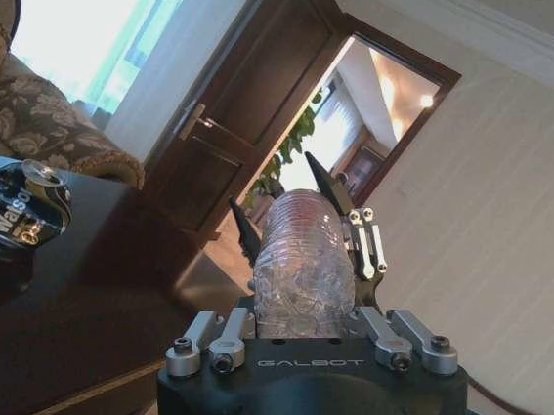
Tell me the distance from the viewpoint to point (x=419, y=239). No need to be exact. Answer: 8 ft.
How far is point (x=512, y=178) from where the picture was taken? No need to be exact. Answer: 8 ft.
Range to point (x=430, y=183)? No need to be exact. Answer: 8 ft.
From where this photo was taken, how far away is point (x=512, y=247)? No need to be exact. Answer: 8 ft.
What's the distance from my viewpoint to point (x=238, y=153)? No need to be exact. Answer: 9 ft.
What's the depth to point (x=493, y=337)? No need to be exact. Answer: 8 ft.
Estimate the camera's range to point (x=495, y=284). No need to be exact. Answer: 8 ft.
